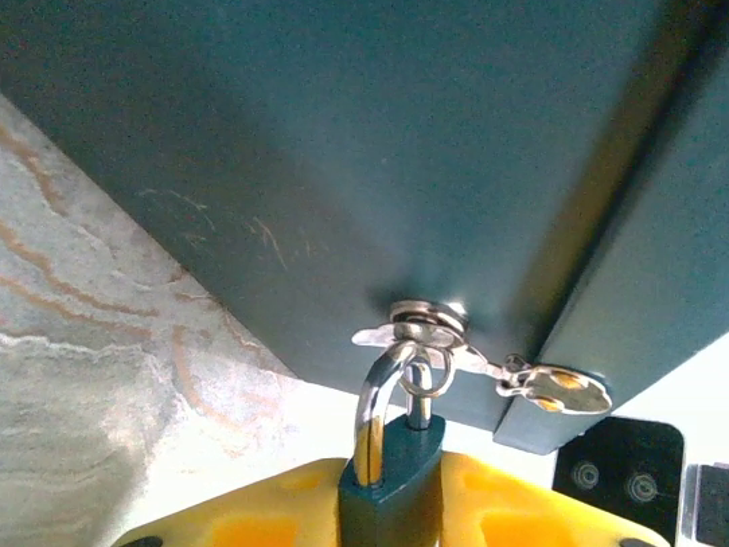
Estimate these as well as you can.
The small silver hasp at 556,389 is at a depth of 81mm.
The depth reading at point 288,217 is 69mm.
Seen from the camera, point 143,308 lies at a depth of 83mm.
